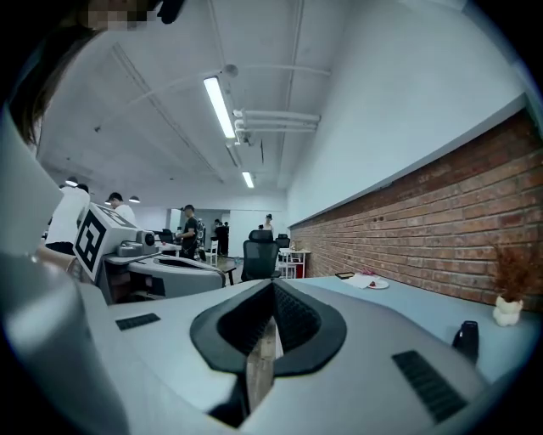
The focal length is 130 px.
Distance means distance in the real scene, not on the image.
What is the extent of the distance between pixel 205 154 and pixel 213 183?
197.7 centimetres

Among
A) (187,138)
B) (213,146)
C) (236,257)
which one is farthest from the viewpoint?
(236,257)

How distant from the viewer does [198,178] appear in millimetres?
4993

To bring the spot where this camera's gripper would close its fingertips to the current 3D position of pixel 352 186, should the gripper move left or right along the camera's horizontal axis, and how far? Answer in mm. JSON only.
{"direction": "right", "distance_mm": 712}

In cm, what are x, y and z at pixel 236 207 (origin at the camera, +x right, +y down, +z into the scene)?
(-148.5, -34.2, 503.9)

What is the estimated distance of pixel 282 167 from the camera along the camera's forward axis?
12.293ft

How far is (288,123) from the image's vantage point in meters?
1.776

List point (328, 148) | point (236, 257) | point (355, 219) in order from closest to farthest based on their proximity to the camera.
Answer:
1. point (355, 219)
2. point (328, 148)
3. point (236, 257)

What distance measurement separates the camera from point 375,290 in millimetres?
541

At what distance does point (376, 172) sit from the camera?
2.354ft

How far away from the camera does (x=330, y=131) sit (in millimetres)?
1347

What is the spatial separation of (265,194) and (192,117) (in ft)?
12.072

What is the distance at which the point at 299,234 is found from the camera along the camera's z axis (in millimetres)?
3646

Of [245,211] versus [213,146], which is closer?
[213,146]

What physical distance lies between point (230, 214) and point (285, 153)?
127.88 inches

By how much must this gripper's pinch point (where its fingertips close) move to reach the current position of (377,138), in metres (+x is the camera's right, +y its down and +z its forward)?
(0.727, -0.589, 0.542)

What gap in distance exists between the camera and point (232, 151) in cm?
254.9

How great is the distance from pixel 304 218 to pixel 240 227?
3.067 m

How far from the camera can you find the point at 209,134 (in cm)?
249.1

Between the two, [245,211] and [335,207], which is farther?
[245,211]

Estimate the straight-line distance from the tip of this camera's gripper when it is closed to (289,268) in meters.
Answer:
2.958

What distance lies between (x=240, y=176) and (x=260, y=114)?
3.241 m

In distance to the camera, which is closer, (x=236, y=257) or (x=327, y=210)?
(x=327, y=210)

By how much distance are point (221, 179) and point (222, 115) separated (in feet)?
11.565

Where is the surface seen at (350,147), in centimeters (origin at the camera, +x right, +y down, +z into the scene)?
(71.6, -63.3, 98.7)

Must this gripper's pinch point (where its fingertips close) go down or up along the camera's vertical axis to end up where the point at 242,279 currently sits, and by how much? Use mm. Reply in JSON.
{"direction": "down", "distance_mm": 784}

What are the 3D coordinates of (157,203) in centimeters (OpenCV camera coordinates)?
(-508.6, -55.9, 447.9)
